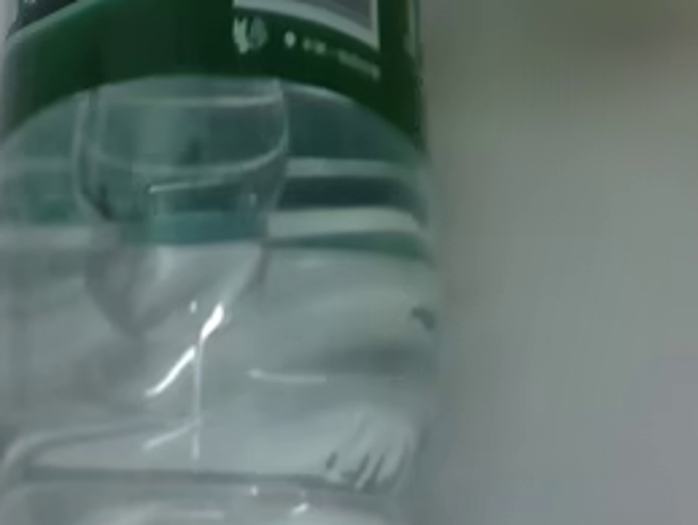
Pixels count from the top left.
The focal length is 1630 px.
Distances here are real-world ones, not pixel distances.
pixel (373, 192) → pixel (308, 456) length: 4cm
depth gap pixel (481, 510) vs pixel (340, 354): 4cm
camera range to the bottle at (206, 275): 19cm
pixel (149, 65) depth (from camera): 20cm
d(pixel (340, 354), the bottle at (206, 275)): 2cm
pixel (246, 383) distance from viewpoint: 19cm
pixel (508, 313) vs pixel (373, 192) farther: pixel (508, 313)
pixel (308, 456) depth value: 19cm
